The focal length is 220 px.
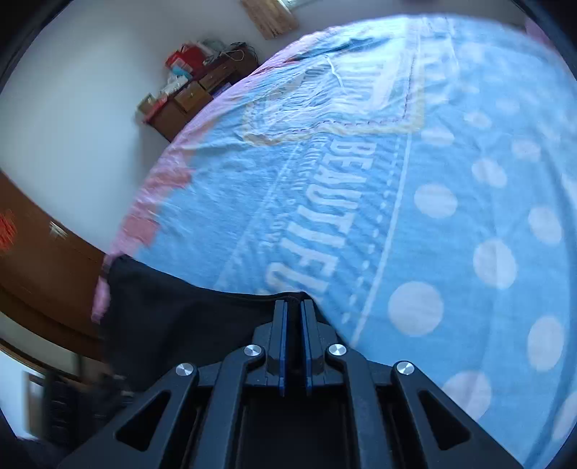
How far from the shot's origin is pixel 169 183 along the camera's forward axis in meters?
0.368

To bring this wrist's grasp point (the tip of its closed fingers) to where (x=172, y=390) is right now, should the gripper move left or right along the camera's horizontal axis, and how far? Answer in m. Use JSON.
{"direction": "left", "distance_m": 0.041}

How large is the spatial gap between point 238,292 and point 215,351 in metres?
0.051

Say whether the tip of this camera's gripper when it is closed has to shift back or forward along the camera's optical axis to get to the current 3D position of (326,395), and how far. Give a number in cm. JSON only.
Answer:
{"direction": "back", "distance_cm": 6.2}

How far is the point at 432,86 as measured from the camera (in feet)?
0.556

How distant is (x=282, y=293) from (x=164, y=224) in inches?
9.90

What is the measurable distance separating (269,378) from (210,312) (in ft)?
0.377

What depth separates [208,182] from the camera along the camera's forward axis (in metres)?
0.290

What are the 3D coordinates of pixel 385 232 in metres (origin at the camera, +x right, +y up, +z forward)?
(0.060, 0.010, 0.132)

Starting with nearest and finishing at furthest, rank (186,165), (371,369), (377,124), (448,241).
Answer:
(371,369) < (448,241) < (377,124) < (186,165)

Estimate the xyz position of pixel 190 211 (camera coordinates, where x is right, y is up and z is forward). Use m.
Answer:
(-0.137, 0.050, 0.277)

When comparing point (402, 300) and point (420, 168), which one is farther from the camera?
point (420, 168)

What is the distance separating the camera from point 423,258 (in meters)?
0.112

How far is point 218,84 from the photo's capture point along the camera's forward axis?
4.938 ft

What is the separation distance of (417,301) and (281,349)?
0.075m

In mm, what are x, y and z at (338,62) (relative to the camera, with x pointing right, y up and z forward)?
(93, 364, 314)

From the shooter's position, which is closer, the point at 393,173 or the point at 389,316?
the point at 389,316

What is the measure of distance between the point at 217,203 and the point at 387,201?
19.0 cm

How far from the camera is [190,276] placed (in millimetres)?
211

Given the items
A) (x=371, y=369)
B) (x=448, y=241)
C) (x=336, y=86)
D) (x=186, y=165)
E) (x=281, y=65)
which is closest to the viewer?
(x=371, y=369)

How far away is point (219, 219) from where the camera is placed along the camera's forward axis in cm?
23.2

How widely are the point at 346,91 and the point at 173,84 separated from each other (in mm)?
1966

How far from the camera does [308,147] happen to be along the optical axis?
0.703 ft

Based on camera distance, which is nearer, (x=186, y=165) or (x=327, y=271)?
(x=327, y=271)

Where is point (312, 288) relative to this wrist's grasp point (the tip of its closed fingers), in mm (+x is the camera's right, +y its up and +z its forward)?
(12, 11, 11)

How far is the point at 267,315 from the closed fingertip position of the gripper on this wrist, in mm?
33

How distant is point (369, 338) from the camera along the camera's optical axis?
10.7cm
